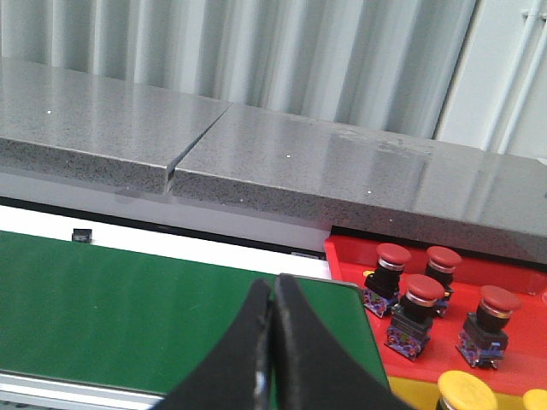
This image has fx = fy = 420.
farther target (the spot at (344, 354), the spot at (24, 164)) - The spot at (24, 164)
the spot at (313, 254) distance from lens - 23.0 in
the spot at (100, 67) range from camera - 43.7 in
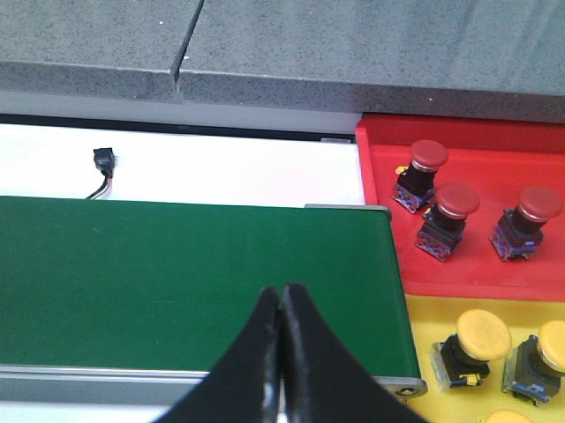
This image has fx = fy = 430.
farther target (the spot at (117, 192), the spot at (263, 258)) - The spot at (117, 192)
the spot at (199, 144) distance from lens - 21.5 in
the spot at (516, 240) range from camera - 16.5 in
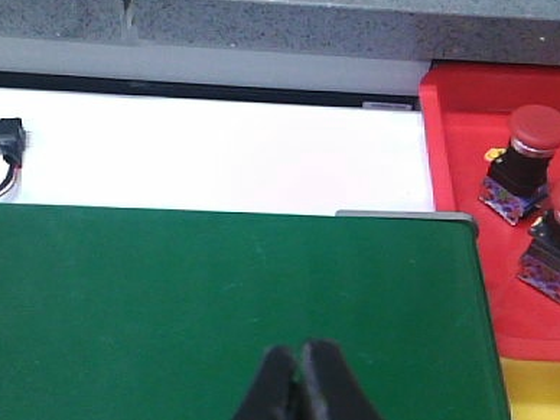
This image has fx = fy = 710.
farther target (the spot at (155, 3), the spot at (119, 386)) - The spot at (155, 3)
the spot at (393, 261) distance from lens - 14.6 in
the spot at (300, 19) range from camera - 19.3 in
